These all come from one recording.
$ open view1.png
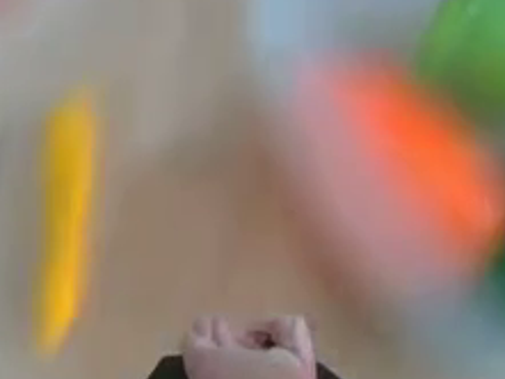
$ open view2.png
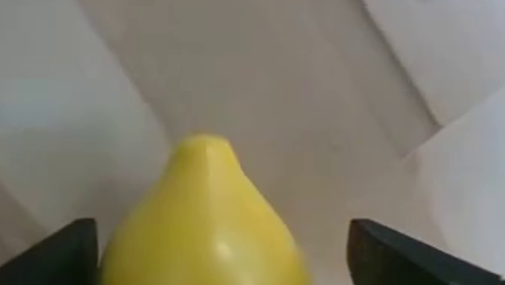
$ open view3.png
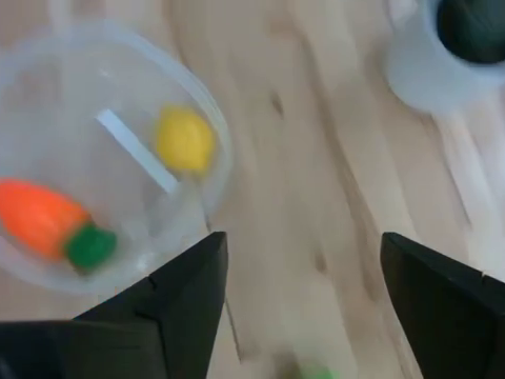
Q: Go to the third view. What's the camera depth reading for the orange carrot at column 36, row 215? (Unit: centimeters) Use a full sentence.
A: Measured from the camera, the orange carrot at column 36, row 215 is 23.2cm away.
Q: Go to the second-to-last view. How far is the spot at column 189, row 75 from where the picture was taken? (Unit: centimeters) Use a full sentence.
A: The distance from the camera to the spot at column 189, row 75 is 11.5cm.
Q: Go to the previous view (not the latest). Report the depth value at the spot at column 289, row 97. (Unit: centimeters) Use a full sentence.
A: In camera coordinates, the spot at column 289, row 97 has a depth of 12.0cm.
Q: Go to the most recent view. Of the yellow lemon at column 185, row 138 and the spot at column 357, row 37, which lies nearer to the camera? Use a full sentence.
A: Weighing the yellow lemon at column 185, row 138 against the spot at column 357, row 37 for camera distance, the nearer is the yellow lemon at column 185, row 138.
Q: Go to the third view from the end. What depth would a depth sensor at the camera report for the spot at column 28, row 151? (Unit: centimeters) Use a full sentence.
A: The spot at column 28, row 151 is at a depth of 19.6cm.
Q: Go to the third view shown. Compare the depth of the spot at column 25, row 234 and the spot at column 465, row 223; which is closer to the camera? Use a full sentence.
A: Comparing the spot at column 25, row 234 and the spot at column 465, row 223, the smaller distance from the camera belongs to the spot at column 25, row 234.
